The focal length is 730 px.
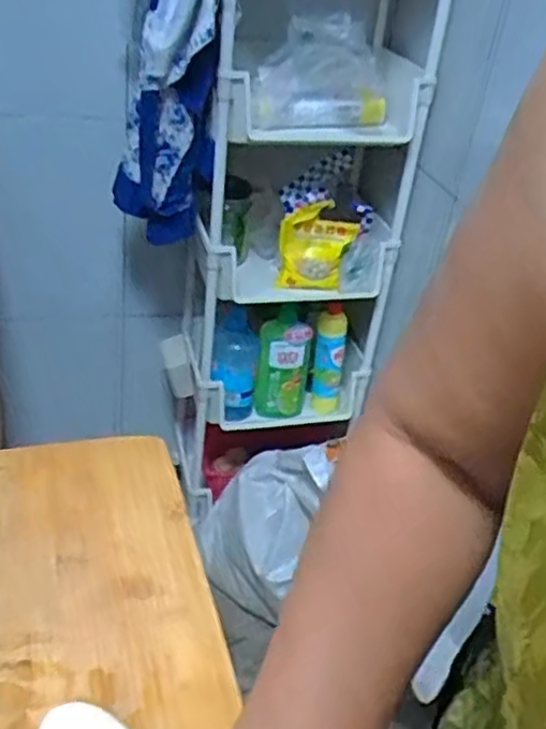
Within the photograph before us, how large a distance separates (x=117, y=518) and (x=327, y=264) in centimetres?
81.8

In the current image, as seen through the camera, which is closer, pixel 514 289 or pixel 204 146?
pixel 514 289

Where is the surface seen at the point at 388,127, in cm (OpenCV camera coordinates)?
(18.6, -38.1, 116.0)

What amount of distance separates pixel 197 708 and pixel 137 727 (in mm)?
34

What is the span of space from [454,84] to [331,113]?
0.19m

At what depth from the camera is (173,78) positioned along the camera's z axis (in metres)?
0.98

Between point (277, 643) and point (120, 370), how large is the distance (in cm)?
123.7

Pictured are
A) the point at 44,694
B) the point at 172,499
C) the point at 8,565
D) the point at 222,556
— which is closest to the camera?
the point at 44,694

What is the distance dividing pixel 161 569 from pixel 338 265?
0.85m

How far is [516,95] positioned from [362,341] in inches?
20.63

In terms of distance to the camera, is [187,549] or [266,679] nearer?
[266,679]

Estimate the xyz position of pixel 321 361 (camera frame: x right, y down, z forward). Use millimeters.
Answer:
(89, -7, 1361)

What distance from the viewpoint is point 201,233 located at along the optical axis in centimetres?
120.7

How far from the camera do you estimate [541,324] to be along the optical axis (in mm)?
270

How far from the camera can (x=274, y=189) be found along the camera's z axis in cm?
123.5

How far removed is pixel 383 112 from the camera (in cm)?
119.5

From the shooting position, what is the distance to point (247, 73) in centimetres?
103.5

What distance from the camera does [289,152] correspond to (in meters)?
1.18

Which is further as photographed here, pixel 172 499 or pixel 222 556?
pixel 222 556

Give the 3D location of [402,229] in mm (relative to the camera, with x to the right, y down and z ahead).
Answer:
(219, -229, 1230)

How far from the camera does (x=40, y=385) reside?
148.8cm

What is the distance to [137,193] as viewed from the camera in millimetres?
1097

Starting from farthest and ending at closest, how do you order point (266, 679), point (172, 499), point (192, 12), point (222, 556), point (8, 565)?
point (222, 556) → point (192, 12) → point (172, 499) → point (8, 565) → point (266, 679)
